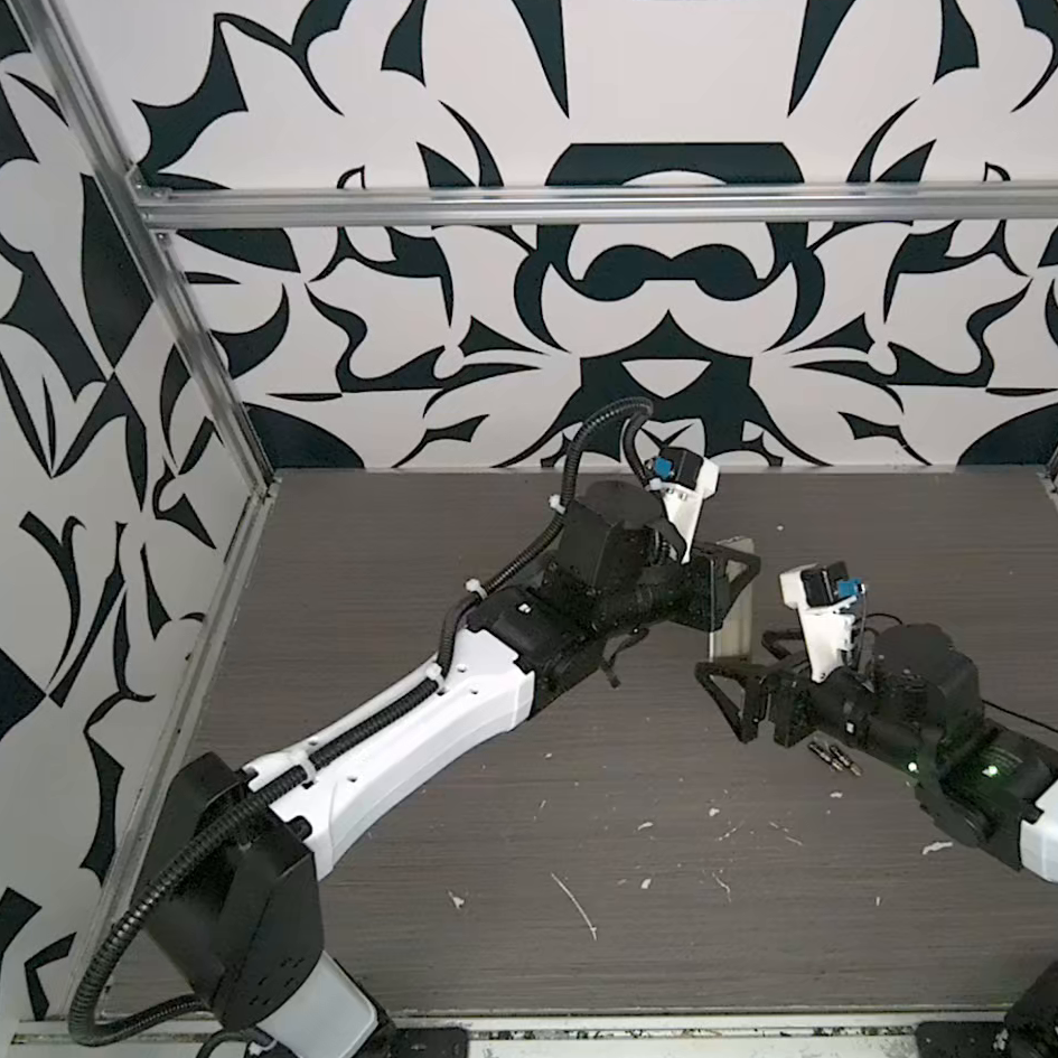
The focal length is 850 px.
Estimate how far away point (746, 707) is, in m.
0.68
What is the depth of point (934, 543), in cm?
122.8
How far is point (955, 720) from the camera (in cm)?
59.2
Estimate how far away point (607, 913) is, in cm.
84.9
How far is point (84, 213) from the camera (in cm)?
88.4
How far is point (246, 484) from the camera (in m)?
1.25
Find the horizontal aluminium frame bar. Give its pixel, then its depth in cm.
(160, 207), 93.0 cm
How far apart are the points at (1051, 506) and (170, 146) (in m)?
1.21
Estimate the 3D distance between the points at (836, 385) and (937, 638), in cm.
63.9
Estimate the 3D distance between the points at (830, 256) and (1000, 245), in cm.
20.3
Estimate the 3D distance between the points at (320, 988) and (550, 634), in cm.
27.8
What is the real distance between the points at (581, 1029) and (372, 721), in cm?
46.4
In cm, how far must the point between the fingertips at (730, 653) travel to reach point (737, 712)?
7.5
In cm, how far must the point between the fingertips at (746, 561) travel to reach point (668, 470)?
13.9
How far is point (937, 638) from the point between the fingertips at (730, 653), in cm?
21.4
